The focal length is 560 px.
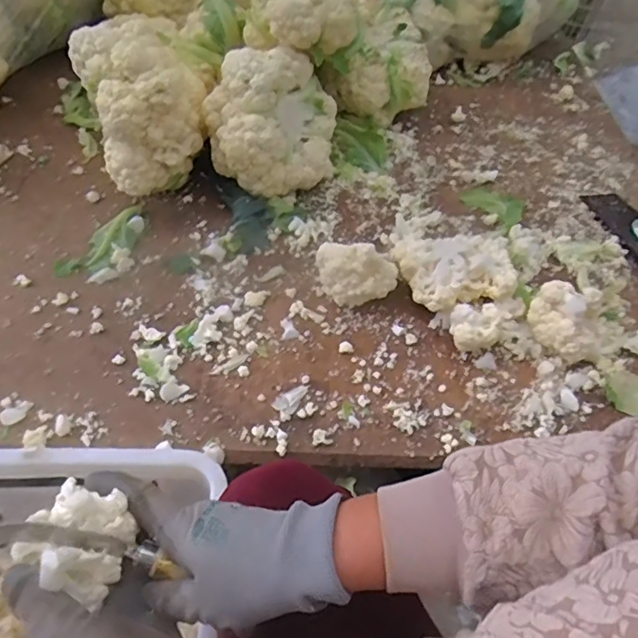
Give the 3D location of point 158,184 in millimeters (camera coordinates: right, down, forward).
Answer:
(-196, -164, 683)

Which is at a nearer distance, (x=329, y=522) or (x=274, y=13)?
(x=329, y=522)

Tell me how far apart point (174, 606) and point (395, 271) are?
0.435 metres

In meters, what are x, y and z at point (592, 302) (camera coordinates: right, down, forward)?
(0.288, -0.017, 0.587)

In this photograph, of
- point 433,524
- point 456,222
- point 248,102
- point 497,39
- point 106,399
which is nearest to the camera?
point 433,524

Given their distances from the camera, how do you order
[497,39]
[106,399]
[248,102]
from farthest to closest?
1. [497,39]
2. [248,102]
3. [106,399]

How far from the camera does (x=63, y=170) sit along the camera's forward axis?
751mm

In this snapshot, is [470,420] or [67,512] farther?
[470,420]

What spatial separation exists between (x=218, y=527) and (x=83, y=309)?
38.5 cm

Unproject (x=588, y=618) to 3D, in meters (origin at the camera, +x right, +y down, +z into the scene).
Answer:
(0.104, 0.116, 0.216)

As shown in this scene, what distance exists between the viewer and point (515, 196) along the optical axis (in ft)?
2.576

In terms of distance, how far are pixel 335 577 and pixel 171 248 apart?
0.482 meters

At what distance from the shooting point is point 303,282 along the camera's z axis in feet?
2.195

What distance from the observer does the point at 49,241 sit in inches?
27.10

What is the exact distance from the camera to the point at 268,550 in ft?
1.015

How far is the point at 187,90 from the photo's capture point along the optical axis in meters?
0.653

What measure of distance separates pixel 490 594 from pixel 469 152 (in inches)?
26.76

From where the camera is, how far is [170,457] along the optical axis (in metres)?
0.509

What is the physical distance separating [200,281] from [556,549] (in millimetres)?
477

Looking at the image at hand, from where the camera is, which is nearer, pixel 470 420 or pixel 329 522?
pixel 329 522

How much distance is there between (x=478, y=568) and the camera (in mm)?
296

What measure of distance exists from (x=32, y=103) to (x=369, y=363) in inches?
25.66

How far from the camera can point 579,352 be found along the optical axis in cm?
60.3
